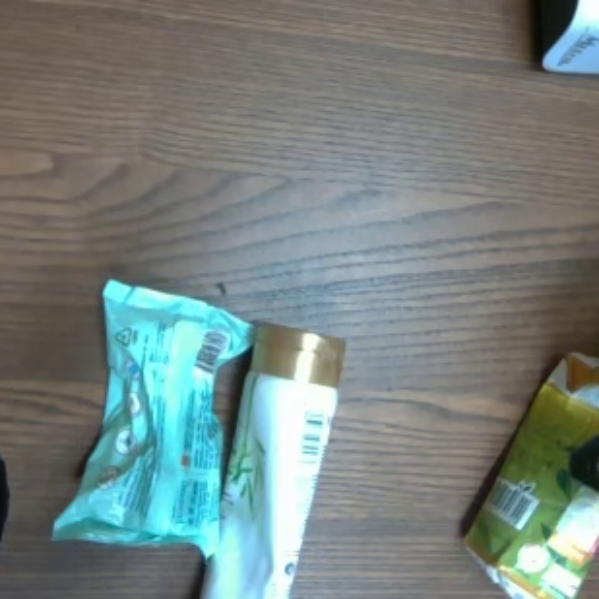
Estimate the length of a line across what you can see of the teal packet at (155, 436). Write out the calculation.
Actual span ≈ 12.2 cm
Edges: (133, 544), (185, 299)
Span in the image = √((185 − 133)² + (544 − 299)²) = 250 px
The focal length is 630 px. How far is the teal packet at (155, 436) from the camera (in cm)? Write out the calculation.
Distance from the camera = focal length × actual span / span in the image = 630 × 12.2 / 250 = 30.7 cm
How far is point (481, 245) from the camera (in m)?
0.388
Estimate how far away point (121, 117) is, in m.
0.353
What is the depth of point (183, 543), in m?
0.336
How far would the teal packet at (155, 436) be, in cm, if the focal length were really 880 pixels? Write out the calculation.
Distance from the camera = focal length × actual span / span in the image = 880 × 12.2 / 250 = 42.9 cm
